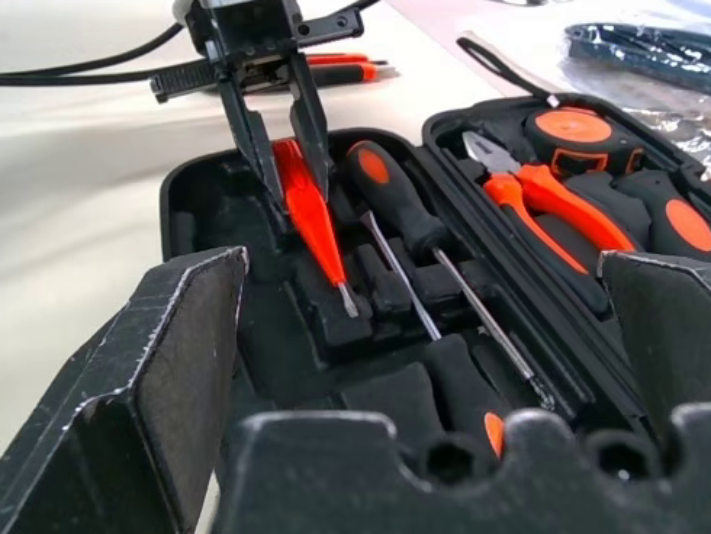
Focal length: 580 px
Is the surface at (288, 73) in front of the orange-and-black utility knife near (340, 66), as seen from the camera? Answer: yes
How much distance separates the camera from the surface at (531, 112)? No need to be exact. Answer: 36 cm
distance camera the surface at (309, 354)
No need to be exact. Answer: 24 cm
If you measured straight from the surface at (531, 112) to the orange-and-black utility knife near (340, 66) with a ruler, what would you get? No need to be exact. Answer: 16 cm
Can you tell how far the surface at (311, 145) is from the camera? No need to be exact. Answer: 29 cm
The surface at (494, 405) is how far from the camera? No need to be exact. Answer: 21 cm
